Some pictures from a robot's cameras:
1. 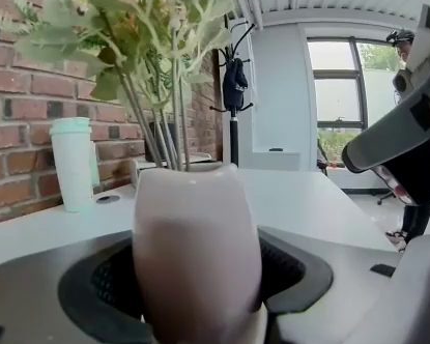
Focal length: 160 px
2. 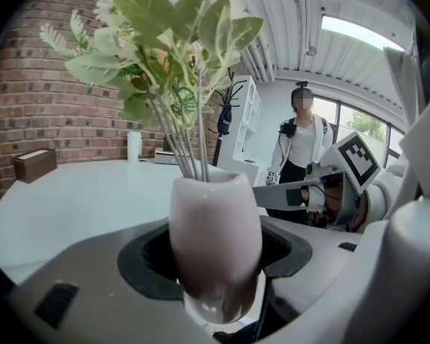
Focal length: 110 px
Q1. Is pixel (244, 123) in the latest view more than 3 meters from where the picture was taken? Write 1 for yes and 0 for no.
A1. 0

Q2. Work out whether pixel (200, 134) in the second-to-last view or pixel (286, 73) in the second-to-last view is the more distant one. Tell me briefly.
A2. The farther one is pixel (286, 73) in the second-to-last view.

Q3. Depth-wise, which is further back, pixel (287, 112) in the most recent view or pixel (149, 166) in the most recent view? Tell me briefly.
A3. The farther one is pixel (287, 112) in the most recent view.

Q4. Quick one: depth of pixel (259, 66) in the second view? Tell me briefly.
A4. The camera is 1.47 meters from pixel (259, 66) in the second view.

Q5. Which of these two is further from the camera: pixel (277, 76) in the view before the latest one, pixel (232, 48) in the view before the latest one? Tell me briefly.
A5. Pixel (277, 76) in the view before the latest one sits farther back.

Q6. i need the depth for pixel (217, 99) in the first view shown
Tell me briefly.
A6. I'd estimate 1.28 meters.

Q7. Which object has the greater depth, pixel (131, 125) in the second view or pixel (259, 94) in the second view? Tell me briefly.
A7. My answer is pixel (259, 94) in the second view.

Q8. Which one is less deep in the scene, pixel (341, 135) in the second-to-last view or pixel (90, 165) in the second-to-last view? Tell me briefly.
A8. Pixel (90, 165) in the second-to-last view, it seems.

